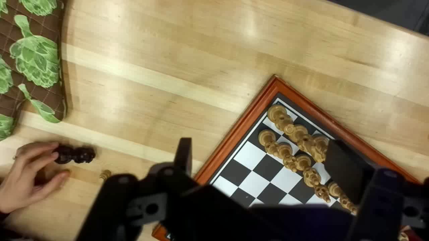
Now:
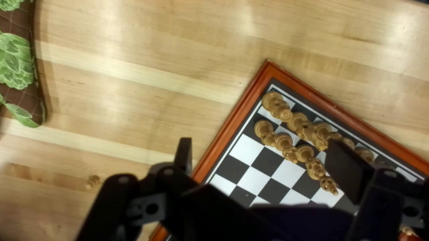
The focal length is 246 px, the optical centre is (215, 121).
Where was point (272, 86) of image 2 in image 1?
[277, 99]
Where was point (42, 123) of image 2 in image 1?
[62, 119]
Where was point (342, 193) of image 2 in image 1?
[334, 200]
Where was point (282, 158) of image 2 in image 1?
[281, 165]
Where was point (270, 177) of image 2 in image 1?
[270, 182]
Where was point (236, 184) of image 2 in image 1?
[238, 187]
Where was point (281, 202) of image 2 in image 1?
[277, 205]
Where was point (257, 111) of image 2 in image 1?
[262, 122]
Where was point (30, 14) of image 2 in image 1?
[60, 19]
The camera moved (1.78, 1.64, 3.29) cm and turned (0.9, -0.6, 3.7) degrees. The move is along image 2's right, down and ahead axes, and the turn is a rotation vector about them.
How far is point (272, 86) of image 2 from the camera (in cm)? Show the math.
In image 1: (277, 99)
Lens distortion: small
Without the rotation = (277, 99) rotated by (-0.9, 0.6, -3.7) degrees = (278, 99)
Shift in y = 99 - 86 = 13 px
Pixels from centre = 99 - 121 = -22 px
Depth = (focal length × move down - pixels from centre × move ahead) / shift = (246 × 1.64 - (-22) × 3.29) / 13 = (403.44 - (-72.38)) / 13 = 475.82 / 13 = 36.6 cm
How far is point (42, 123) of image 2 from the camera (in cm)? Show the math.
In image 1: (62, 119)
Lens distortion: small
Without the rotation = (62, 119) rotated by (-0.9, 0.6, -3.7) degrees = (66, 133)
Shift in x = 66 - 42 = 24 px
Pixels from centre = 66 - 215 = -149 px
Depth = (focal length × move right - pixels from centre × move ahead) / shift = (246 × 1.78 - (-149) × 3.29) / 24 = (437.88 - (-490.21)) / 24 = 928.09 / 24 = 38.7 cm
